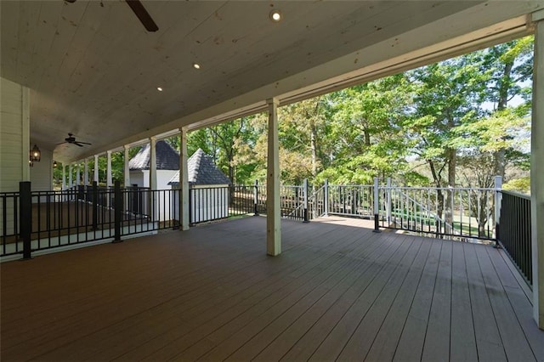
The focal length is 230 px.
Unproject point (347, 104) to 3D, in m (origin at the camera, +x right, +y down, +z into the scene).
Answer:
(3.18, -3.21, 9.58)

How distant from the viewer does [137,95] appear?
4520 millimetres

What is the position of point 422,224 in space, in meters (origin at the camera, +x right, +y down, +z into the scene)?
(3.20, 0.93, 4.84)

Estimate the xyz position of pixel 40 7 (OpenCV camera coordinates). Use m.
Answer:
(-2.62, -1.96, 2.56)

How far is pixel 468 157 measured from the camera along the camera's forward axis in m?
9.09

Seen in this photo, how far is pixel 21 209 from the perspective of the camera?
11.3ft

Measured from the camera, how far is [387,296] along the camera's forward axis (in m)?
2.34

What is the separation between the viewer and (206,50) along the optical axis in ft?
9.78

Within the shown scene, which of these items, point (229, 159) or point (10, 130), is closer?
point (10, 130)

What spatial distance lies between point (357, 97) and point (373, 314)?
9.12 meters

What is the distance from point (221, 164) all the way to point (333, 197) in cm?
1320

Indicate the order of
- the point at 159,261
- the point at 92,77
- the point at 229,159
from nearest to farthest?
1. the point at 159,261
2. the point at 92,77
3. the point at 229,159

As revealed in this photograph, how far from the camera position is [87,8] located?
250cm

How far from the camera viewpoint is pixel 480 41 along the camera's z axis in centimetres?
213

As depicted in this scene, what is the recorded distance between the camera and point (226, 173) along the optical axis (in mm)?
19719

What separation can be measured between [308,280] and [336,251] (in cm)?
127

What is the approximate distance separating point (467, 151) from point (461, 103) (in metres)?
1.95

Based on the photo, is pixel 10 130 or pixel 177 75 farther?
pixel 10 130

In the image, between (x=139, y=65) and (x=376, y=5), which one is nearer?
(x=376, y=5)

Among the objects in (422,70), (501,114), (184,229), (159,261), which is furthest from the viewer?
(422,70)

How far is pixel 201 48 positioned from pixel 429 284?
13.2 ft

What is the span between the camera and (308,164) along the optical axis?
11219 millimetres

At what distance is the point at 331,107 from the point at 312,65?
884 centimetres
